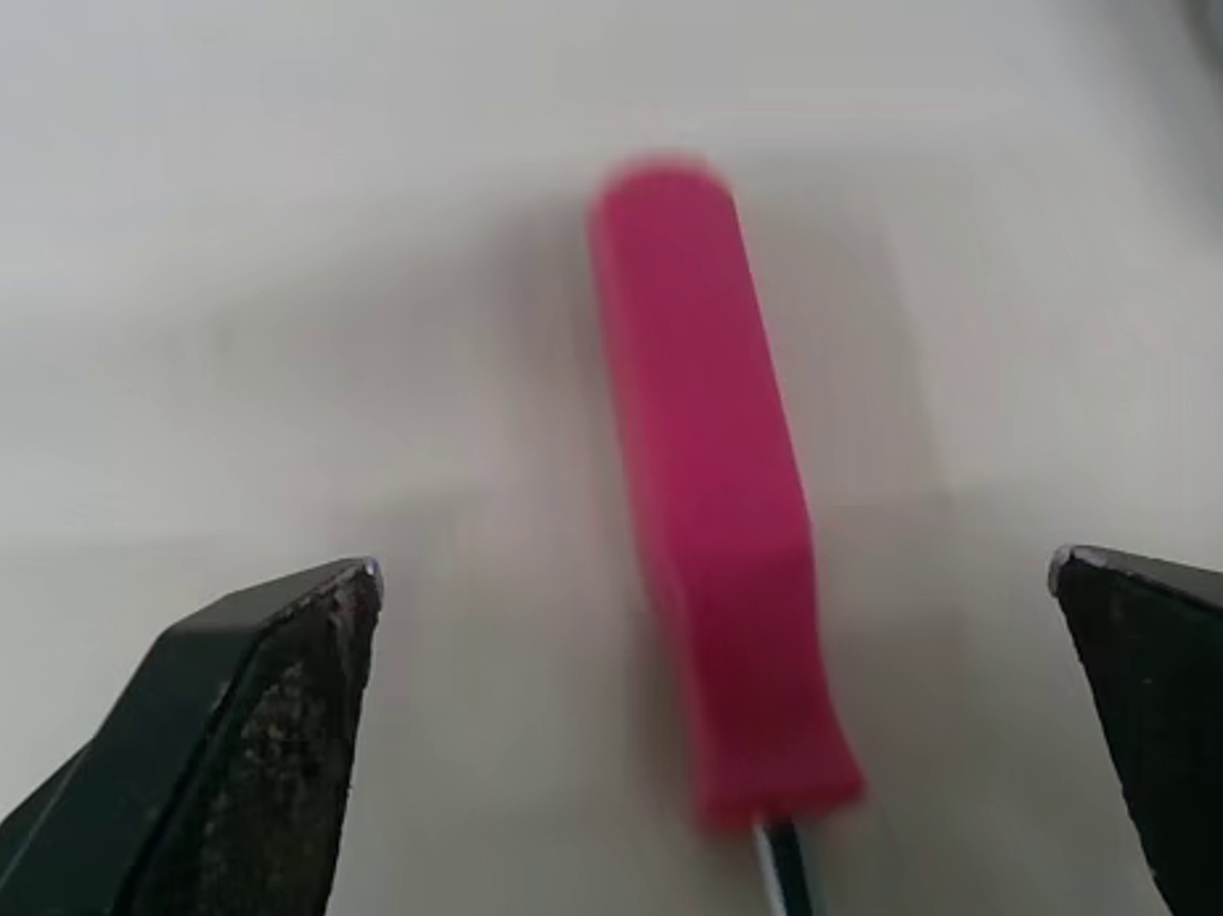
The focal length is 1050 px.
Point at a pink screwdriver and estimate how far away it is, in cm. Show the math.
Pixel: (702, 419)
Edges: (677, 657), (816, 626)
Size in the image = √((816 - 677)² + (657 - 626)²) = 142 px
True size ≈ 1.5 cm
Depth = focal length × true size / size in the image = 1050 × 1.5 / 142 = 11.1 cm
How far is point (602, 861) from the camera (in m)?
0.108
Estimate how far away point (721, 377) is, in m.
0.115
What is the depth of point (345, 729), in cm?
9.0
